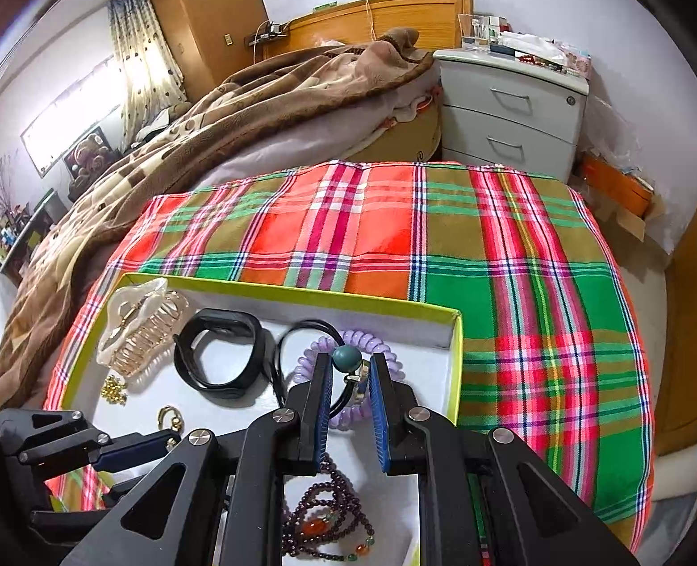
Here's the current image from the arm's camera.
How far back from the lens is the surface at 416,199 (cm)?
20.9 centimetres
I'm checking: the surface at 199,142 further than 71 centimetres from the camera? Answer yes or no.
No
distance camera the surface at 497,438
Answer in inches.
2.5 inches
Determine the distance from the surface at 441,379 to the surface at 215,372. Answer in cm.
13.3 centimetres
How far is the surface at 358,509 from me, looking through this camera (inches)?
3.6 inches
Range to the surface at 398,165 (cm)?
24.4 centimetres
